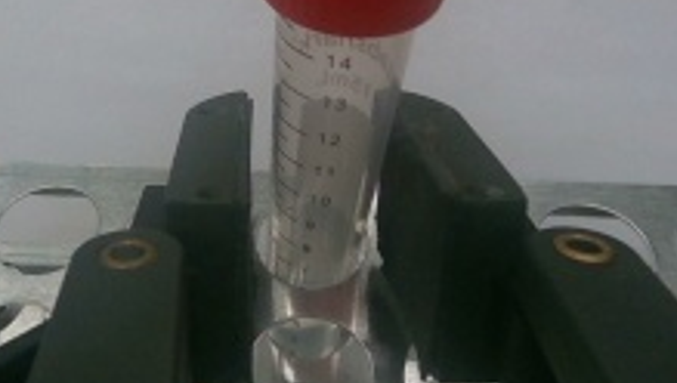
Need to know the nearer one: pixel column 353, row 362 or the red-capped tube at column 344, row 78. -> the red-capped tube at column 344, row 78
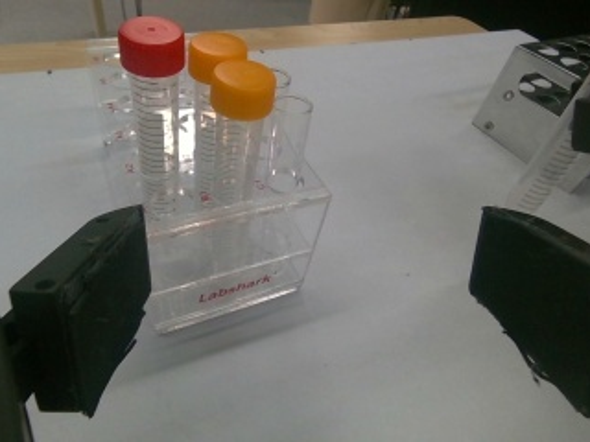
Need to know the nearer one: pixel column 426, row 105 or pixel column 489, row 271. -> pixel column 489, row 271
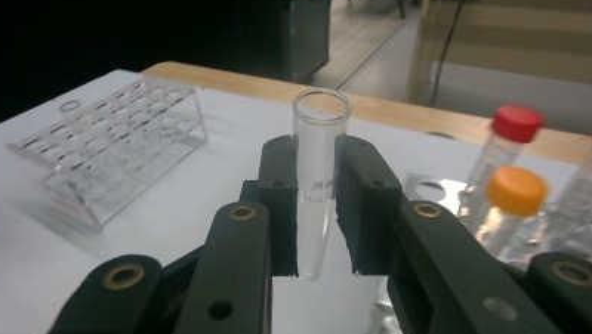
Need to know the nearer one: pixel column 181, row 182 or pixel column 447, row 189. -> pixel column 447, row 189
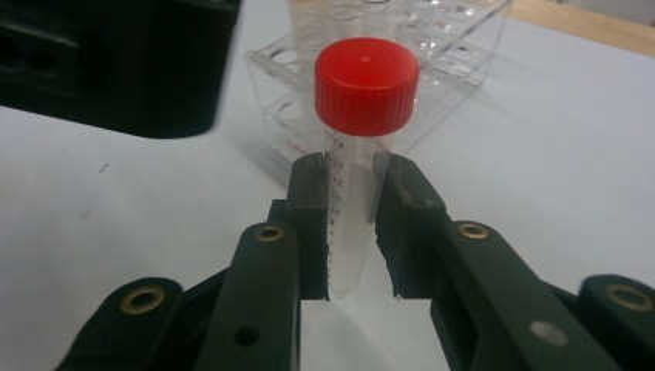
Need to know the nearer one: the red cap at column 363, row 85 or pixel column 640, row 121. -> the red cap at column 363, row 85
